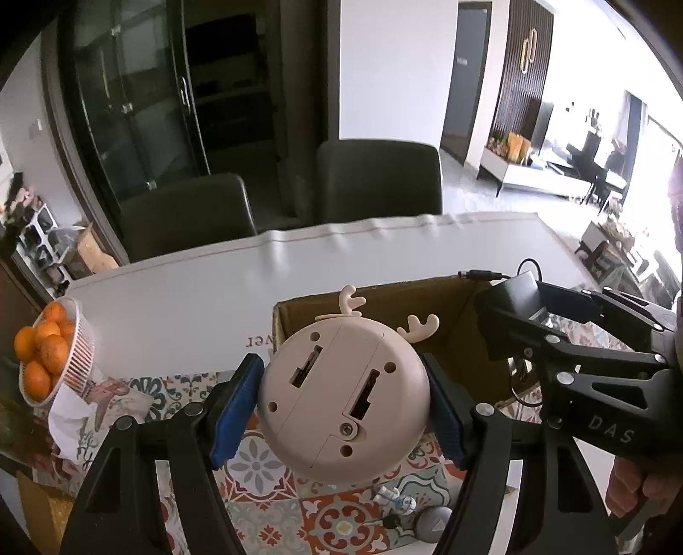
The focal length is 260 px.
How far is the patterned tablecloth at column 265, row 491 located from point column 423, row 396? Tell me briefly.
Just about 29.5 cm.

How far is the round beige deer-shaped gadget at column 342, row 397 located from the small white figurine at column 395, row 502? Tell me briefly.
Just about 25.6 cm.

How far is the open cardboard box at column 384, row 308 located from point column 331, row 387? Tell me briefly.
Just about 19.1 cm.

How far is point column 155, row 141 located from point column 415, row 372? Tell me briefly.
Just about 159.8 cm.

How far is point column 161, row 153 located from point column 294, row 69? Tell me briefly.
Just about 84.7 cm.

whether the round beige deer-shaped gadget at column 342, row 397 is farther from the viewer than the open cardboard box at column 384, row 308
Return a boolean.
false

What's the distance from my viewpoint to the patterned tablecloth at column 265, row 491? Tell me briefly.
Roughly 24.9 cm from the viewpoint.

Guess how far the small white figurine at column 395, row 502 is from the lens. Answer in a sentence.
It's about 22.5 cm away.

